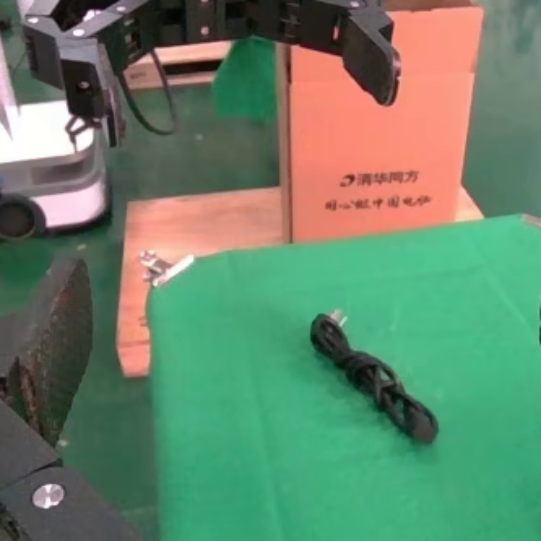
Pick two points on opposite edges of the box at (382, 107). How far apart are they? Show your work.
Real span ≈ 44.0 cm
Edges: (280, 107), (470, 107)
Apparent span = 470 - 280 = 190 px
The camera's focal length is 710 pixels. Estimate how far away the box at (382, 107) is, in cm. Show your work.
Depth = focal length * real span / apparent span = 710 * 44.0 / 190 = 164.4 cm
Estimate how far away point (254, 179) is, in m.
2.694
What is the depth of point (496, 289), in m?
0.925
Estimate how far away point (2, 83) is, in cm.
228.3
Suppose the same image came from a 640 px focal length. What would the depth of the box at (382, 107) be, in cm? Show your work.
Depth = focal length * real span / apparent span = 640 * 44.0 / 190 = 148.2 cm
